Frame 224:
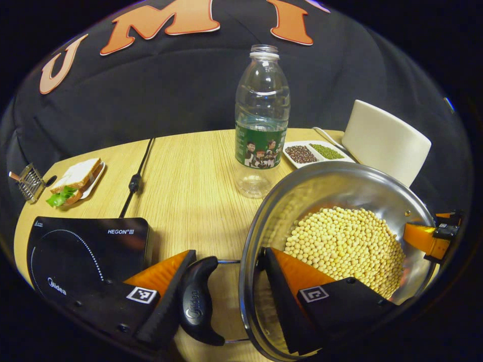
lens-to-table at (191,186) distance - 24cm
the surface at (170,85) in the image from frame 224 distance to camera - 30cm
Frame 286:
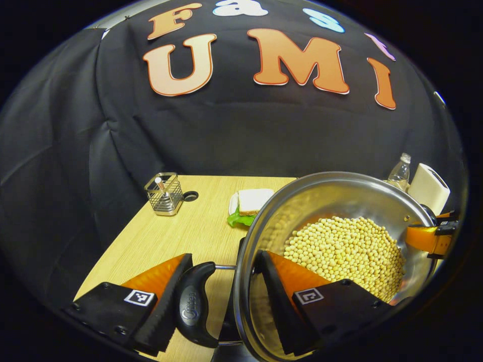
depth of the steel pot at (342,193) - 19cm
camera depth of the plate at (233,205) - 44cm
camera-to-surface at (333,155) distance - 55cm
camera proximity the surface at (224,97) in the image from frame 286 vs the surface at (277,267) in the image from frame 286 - the surface at (277,267) in the image from frame 286
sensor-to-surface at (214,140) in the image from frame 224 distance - 36cm
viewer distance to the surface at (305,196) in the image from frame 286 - 18cm
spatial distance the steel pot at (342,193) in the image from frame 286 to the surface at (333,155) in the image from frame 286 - 44cm
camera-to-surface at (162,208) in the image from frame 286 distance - 41cm
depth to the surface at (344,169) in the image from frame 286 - 58cm
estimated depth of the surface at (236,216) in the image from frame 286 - 39cm
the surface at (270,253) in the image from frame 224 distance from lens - 12cm
